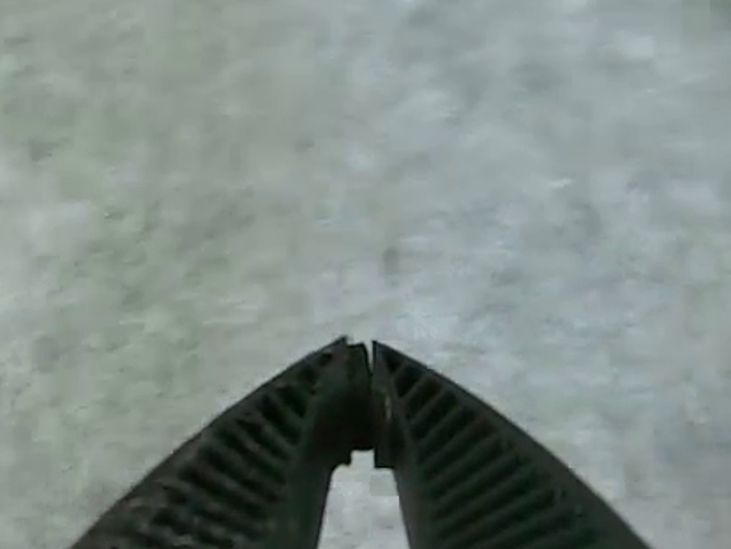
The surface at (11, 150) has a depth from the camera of 26.6cm.
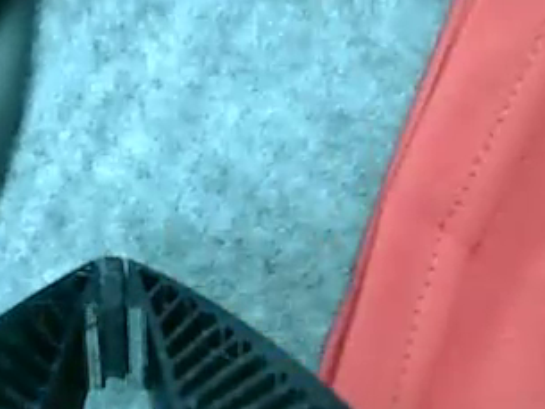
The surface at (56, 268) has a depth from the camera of 13.6cm.
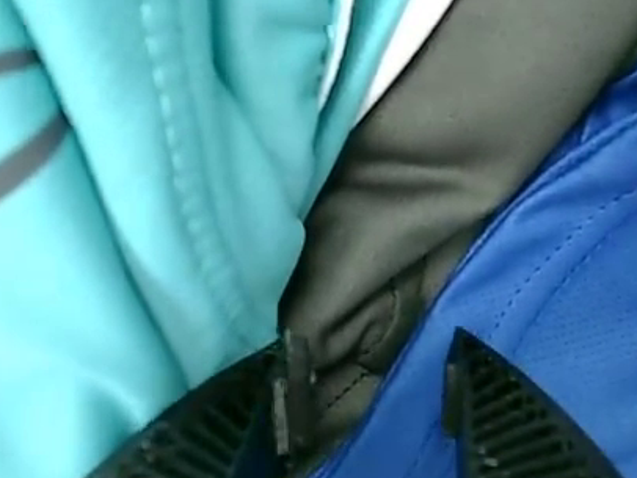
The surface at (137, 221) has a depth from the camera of 8.5cm.
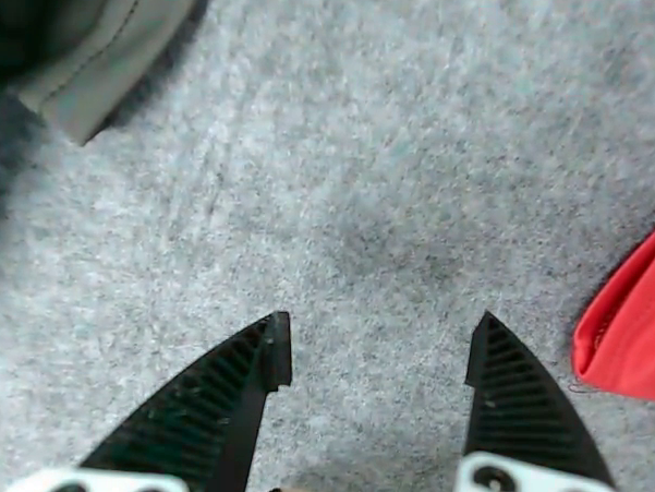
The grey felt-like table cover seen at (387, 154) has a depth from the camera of 14.5cm.
